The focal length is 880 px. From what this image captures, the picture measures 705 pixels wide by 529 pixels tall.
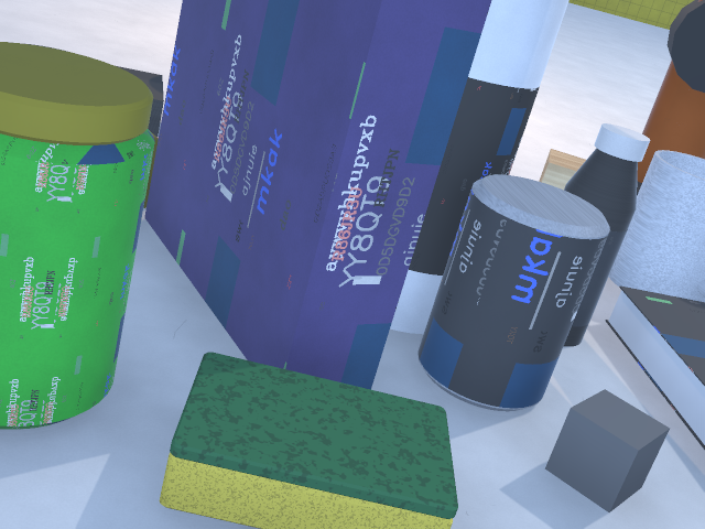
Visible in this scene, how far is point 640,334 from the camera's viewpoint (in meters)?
0.578

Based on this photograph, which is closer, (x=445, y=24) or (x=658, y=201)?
(x=445, y=24)

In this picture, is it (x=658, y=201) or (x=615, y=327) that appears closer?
(x=615, y=327)

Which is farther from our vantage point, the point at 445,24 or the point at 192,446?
the point at 445,24

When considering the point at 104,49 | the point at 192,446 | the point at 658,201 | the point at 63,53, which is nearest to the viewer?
the point at 192,446

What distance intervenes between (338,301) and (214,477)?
113 millimetres

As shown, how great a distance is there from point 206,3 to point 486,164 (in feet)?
0.593

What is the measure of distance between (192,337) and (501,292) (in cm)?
16.1

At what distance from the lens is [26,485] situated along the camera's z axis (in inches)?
13.03

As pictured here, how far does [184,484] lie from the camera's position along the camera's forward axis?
0.332m

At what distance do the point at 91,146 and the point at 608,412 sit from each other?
26.6 centimetres

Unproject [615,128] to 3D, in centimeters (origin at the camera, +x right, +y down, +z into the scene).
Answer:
(16.0, -8.3, 53.5)

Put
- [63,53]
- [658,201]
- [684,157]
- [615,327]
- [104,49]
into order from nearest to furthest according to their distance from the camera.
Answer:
[63,53]
[615,327]
[658,201]
[684,157]
[104,49]

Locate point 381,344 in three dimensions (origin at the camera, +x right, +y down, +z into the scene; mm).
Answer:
(15, 40, 440)

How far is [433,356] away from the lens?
475 mm

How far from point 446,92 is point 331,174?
0.063m

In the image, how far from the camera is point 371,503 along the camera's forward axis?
335 millimetres

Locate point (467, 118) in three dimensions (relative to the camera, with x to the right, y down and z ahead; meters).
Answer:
(0.062, -0.079, 0.474)

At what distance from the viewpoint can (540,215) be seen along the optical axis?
430 millimetres

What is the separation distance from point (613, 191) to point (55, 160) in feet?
1.116

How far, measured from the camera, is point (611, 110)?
1455 mm

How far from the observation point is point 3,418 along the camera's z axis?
0.347 m

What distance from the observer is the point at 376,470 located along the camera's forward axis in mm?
343
